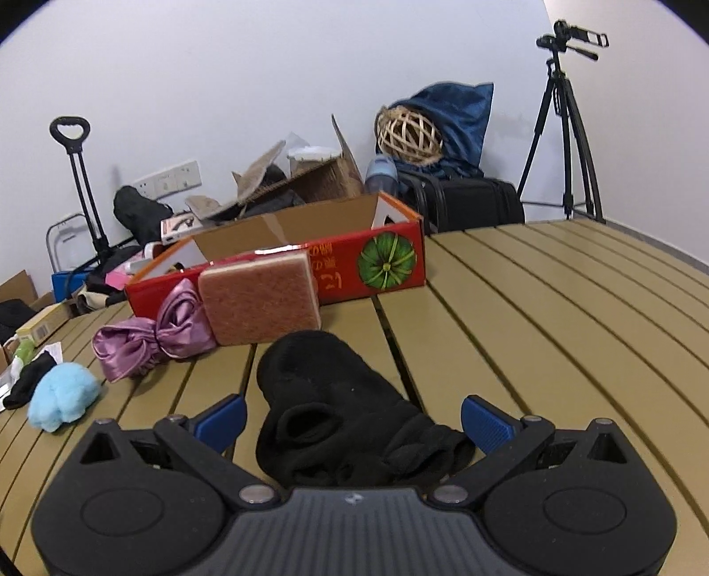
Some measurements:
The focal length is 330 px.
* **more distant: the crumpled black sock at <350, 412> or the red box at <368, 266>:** red box
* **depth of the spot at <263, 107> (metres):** 0.85
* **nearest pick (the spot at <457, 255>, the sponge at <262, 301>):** sponge at <262, 301>
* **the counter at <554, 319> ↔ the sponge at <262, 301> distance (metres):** 0.25
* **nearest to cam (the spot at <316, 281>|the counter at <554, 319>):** counter at <554, 319>
